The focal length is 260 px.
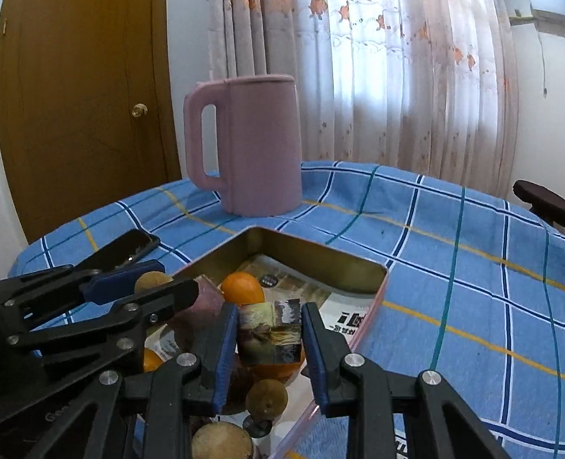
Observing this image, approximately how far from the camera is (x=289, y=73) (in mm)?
887

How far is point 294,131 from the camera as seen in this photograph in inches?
14.88

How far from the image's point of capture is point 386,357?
6.86 inches

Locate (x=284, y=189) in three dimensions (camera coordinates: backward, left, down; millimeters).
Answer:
(-402, -3, -61)

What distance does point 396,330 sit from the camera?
197mm

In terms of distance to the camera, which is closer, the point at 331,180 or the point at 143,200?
the point at 143,200

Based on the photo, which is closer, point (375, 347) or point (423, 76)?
point (375, 347)

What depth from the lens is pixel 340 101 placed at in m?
1.02

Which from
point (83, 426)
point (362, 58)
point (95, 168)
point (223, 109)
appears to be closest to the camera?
point (83, 426)

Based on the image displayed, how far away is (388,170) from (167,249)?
368 mm

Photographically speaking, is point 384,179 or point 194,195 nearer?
point 384,179

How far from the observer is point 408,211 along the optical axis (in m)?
0.36

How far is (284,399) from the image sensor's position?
13.2 centimetres

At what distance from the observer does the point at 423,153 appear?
47.32 inches

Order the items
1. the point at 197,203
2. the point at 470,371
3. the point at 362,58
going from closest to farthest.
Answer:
the point at 470,371 → the point at 197,203 → the point at 362,58

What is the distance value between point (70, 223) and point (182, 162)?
2.371 feet

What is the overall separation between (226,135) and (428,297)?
339mm

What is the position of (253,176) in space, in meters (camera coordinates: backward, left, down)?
(-0.381, 0.042, -0.079)

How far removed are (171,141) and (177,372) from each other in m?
1.06

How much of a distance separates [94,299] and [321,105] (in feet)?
3.46

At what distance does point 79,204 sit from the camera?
812 mm

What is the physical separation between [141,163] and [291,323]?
1.05 m

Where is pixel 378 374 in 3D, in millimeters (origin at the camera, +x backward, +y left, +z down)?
(-69, -31, 45)
